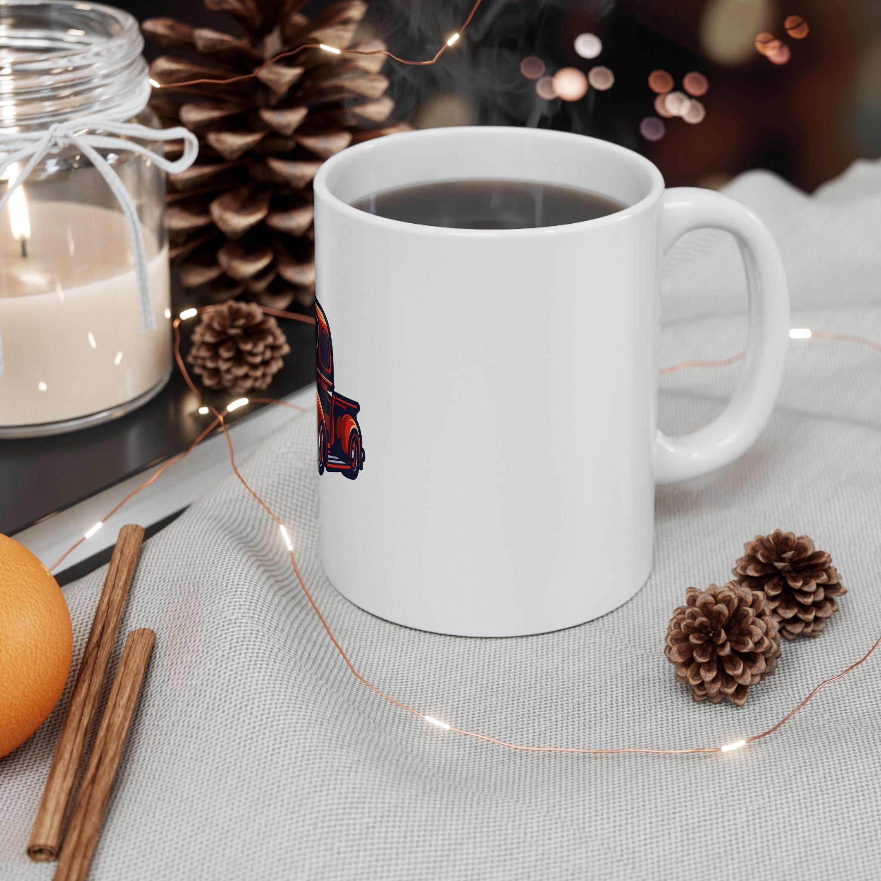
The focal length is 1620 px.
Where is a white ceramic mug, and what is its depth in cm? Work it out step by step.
Location: (508, 384)
Endpoints: (448, 631), (572, 137)
Apparent span = √((572 - 448)² + (631 - 137)²) = 509 px
True span ≈ 11.7 cm
Depth = focal length · true span / apparent span = 1620 · 11.7 / 509 = 37.2 cm
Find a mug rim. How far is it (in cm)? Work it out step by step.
Location: (487, 233)
Endpoints: (315, 180), (664, 186)
Apparent span = √((664 - 315)² + (186 - 180)²) = 349 px
True span ≈ 8.0 cm
Depth = focal length · true span / apparent span = 1620 · 8.0 / 349 = 37.1 cm
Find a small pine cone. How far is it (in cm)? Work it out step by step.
Location: (722, 642)
Endpoints: (713, 703), (731, 581)
Apparent span = √((731 - 713)² + (703 - 581)²) = 123 px
True span ≈ 2.8 cm
Depth = focal length · true span / apparent span = 1620 · 2.8 / 123 = 36.9 cm
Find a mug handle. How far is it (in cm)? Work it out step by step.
Location: (758, 340)
Endpoints: (726, 464), (734, 200)
Apparent span = √((734 - 726)² + (464 - 200)²) = 264 px
True span ≈ 6.6 cm
Depth = focal length · true span / apparent span = 1620 · 6.6 / 264 = 40.5 cm
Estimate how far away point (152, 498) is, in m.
0.465
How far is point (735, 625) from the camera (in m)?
0.373
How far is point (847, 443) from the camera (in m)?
0.462
